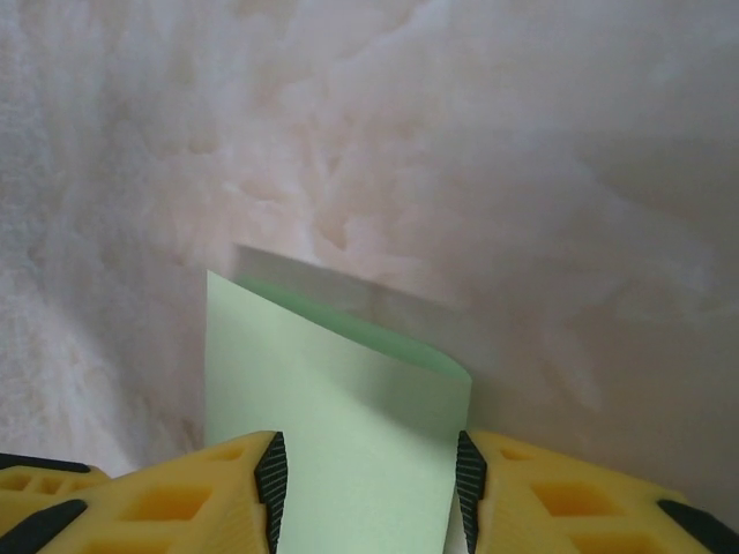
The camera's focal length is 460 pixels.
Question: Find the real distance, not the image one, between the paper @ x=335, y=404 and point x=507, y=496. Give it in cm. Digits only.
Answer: 7.0

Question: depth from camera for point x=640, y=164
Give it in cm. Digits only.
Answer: 7.8

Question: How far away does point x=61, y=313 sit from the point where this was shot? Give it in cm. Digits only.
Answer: 27.8

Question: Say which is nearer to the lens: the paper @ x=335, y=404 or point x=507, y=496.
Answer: point x=507, y=496

